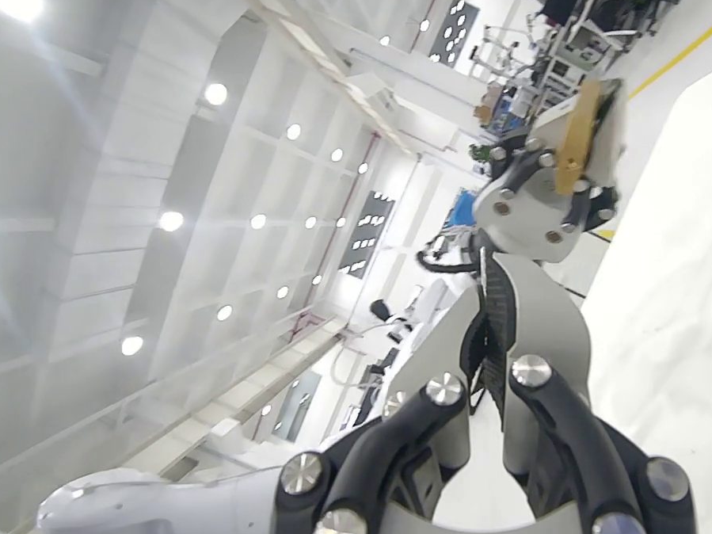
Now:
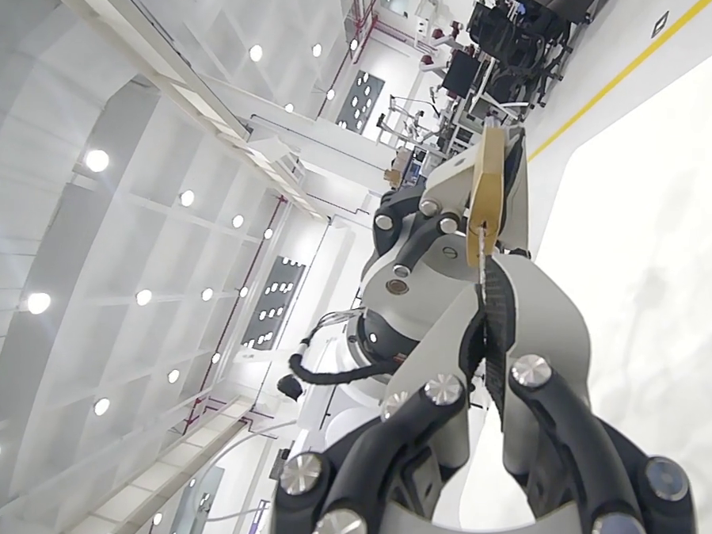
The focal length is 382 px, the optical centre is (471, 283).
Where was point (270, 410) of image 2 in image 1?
[361, 329]
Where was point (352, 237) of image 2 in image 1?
[439, 175]
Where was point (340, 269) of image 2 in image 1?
[426, 206]
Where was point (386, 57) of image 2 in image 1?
out of view
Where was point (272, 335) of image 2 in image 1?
[364, 263]
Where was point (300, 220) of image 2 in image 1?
[392, 156]
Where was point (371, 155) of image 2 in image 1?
[462, 90]
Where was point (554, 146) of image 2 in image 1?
[662, 81]
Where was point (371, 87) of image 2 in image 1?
[465, 16]
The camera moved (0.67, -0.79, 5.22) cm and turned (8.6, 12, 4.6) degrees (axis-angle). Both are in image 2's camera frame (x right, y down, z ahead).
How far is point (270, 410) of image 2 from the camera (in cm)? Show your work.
Same point in image 1: (361, 329)
Lens distortion: too large to triangulate
Depth ≈ 571.7 cm
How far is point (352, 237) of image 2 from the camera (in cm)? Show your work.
Same point in image 1: (439, 175)
Lens distortion: small
Corrected for the turn = (439, 175) rotated by (-8.6, -12, -4.6) degrees = (351, 238)
Parallax in x = 351 - 352 = -1 px, too small to triangulate
Depth ≈ 609.4 cm
